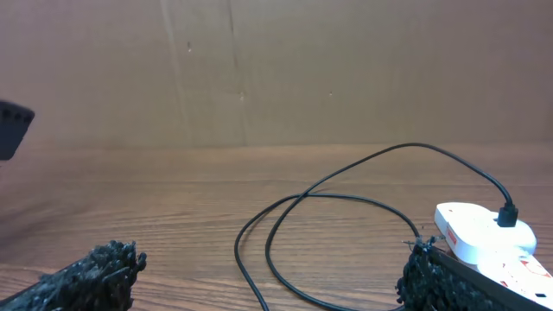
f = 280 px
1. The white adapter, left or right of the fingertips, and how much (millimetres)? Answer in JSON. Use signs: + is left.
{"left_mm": -208}
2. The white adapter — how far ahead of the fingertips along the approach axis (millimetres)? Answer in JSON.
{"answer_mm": 133}
